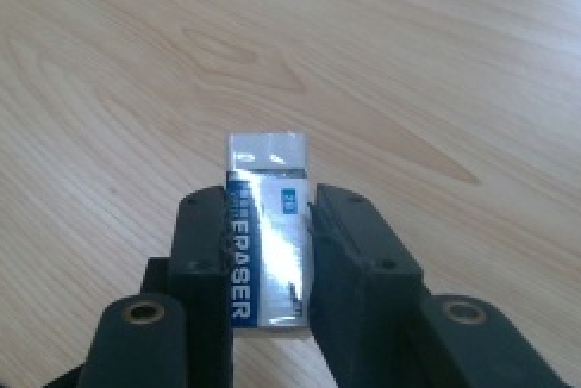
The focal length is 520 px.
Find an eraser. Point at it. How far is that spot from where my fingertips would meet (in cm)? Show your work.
Where the fingertips would meet: pixel (266, 229), depth ~ 11.2 cm
Eraser: pixel (265, 236), depth ~ 9.4 cm
Forward = object depth - fingertip depth = 9.4 - 11.2 = -1.8 cm
Right of the fingertips ~ -0.2 cm
Down from the fingertips ~ 0.0 cm
Straight-line distance = sqrt(forward**2 + right**2 + down**2) = sqrt((-1.8)**2 + (-0.2)**2 + 0.0**2) = 1.8 cm
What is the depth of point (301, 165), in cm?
9.7
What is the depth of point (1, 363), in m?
0.158
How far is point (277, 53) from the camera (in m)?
0.214
